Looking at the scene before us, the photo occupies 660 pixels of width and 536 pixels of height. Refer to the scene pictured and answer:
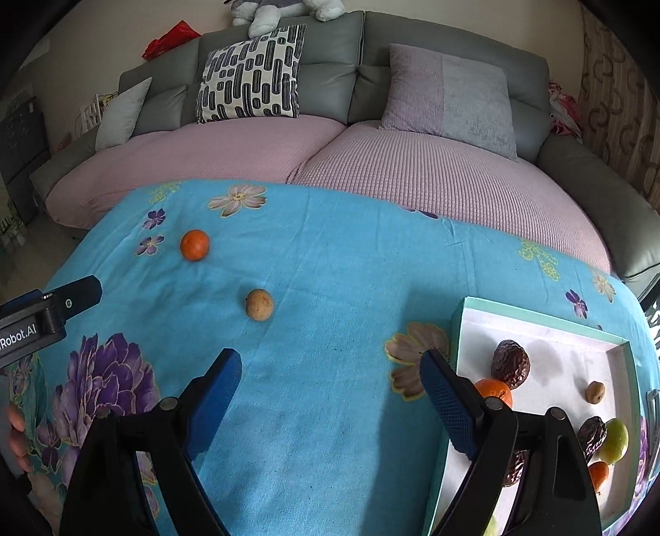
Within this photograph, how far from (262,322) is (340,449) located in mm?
119

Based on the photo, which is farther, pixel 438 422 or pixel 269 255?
pixel 269 255

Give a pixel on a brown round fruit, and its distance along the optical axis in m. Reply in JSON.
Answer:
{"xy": [259, 304], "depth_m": 0.197}

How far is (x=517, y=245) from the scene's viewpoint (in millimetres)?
275

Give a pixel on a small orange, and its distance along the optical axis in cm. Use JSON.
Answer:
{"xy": [195, 244], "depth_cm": 24.2}

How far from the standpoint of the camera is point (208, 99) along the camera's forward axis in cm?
60.4

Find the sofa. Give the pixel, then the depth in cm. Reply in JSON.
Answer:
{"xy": [413, 173], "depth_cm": 38.6}

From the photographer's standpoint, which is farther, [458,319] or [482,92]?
[482,92]

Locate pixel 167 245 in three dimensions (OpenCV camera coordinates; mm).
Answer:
(-200, -47, 266)

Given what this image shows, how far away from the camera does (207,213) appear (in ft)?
0.99

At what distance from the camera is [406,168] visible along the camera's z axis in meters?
0.40

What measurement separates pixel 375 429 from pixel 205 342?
0.15m

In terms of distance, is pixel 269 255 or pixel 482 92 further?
pixel 482 92

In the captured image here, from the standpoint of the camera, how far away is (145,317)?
201 millimetres

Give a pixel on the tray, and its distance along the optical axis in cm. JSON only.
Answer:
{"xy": [536, 320], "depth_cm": 17.5}

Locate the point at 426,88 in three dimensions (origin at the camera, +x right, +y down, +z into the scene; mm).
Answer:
(263, -526, 490)

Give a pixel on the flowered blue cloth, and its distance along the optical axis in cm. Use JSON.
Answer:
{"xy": [330, 289], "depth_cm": 22.8}

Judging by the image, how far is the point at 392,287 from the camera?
0.23 meters

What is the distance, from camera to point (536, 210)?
336 mm

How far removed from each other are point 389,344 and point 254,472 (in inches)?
5.49

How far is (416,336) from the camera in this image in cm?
19.8

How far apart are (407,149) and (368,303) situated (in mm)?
403
